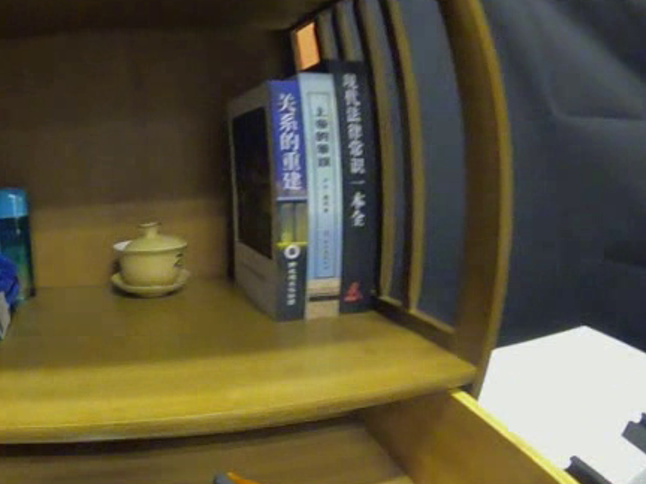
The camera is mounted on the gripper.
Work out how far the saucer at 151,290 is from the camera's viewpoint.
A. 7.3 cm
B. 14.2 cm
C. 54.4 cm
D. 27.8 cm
C
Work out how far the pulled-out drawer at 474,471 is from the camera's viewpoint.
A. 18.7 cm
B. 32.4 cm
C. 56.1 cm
B
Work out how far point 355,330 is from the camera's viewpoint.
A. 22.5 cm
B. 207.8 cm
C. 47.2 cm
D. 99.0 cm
C
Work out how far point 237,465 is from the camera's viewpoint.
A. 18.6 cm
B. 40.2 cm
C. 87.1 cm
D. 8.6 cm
B
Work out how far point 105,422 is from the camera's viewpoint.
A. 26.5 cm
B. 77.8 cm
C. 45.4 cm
A
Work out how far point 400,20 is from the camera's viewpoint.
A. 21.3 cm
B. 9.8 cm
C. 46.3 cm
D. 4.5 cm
C
